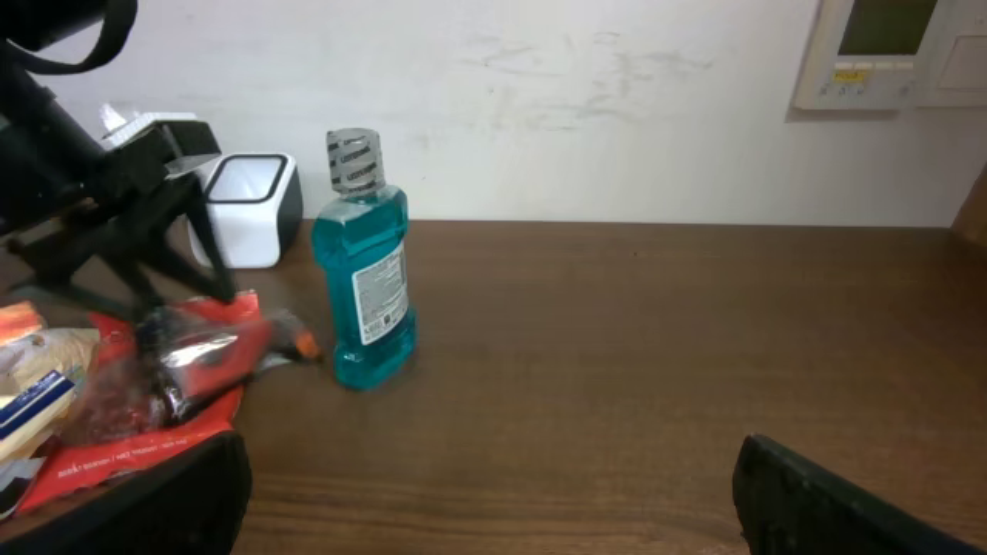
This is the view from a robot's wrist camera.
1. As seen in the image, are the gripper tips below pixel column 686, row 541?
No.
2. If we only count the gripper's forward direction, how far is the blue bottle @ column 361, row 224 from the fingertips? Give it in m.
0.214 meters.
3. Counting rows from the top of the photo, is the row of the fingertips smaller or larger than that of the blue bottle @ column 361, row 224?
Larger.
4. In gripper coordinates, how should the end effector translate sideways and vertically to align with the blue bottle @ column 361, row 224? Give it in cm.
Left: 7.8 centimeters, then down: 2.6 centimeters.
